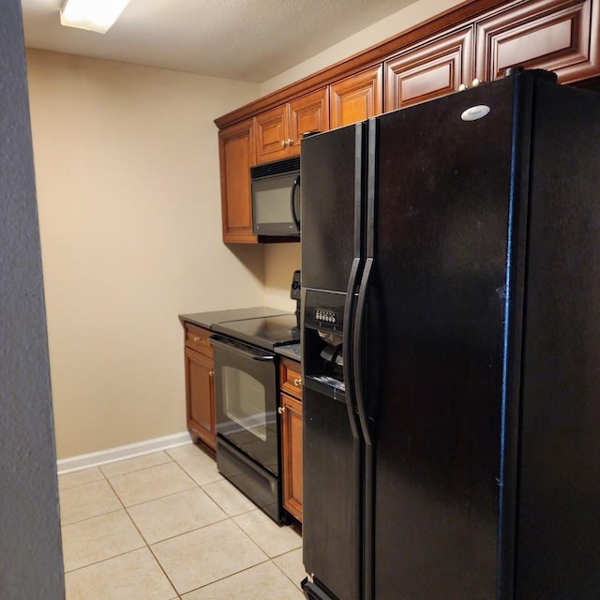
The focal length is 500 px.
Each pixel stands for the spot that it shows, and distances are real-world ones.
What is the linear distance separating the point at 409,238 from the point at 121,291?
7.63 ft

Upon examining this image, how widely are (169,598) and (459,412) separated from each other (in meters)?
1.47

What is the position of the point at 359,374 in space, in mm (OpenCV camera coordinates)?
(182, 228, 1535)

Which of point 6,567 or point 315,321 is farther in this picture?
point 315,321

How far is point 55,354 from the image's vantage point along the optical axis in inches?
119

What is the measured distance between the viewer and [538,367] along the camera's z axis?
124 centimetres

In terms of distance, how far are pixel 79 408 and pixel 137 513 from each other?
2.78 ft

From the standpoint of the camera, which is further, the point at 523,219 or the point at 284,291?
the point at 284,291

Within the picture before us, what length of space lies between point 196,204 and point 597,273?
261 cm

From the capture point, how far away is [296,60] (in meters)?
3.11

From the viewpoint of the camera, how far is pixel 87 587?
2.08m

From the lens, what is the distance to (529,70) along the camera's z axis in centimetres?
115

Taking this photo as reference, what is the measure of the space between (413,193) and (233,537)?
1.87 metres

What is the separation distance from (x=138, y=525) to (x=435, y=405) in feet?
6.08

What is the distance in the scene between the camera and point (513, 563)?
4.13ft

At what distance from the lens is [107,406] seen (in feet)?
10.6

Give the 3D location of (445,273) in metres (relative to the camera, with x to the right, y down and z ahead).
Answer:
(0.38, -0.07, 1.31)

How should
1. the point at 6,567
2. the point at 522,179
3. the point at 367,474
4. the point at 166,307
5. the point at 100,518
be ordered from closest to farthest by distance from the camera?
1. the point at 6,567
2. the point at 522,179
3. the point at 367,474
4. the point at 100,518
5. the point at 166,307

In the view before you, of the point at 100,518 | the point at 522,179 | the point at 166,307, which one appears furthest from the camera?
the point at 166,307

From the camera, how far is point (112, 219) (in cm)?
314

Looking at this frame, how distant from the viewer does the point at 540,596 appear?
134 centimetres

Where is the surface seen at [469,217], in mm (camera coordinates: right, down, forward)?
(415, -201, 1229)

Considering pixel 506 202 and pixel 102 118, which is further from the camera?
pixel 102 118
